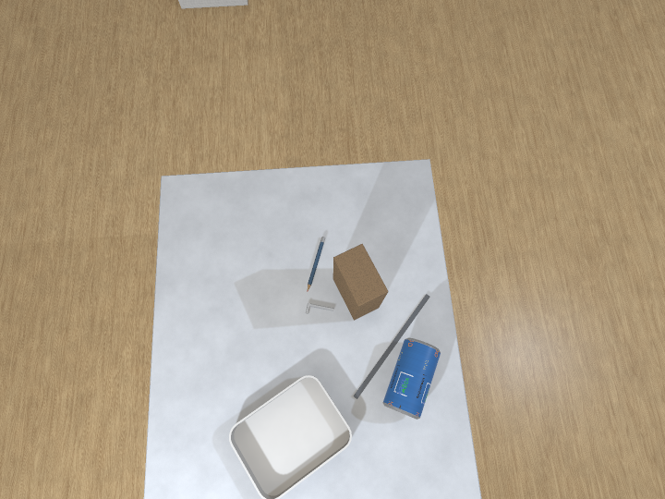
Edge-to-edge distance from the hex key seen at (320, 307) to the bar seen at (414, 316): 120 millimetres
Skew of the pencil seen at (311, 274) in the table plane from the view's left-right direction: 74°
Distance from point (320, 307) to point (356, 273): 163 millimetres
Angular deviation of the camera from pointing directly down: 17°
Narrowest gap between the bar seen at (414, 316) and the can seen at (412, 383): 15 millimetres
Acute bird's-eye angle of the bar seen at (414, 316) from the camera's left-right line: 52°
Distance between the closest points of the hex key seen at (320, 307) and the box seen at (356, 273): 24 millimetres
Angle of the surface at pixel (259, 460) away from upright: 90°
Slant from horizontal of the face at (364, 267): 0°
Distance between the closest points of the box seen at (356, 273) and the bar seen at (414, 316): 56 millimetres
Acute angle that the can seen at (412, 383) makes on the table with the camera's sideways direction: 68°
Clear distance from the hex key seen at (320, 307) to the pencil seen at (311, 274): 21 millimetres
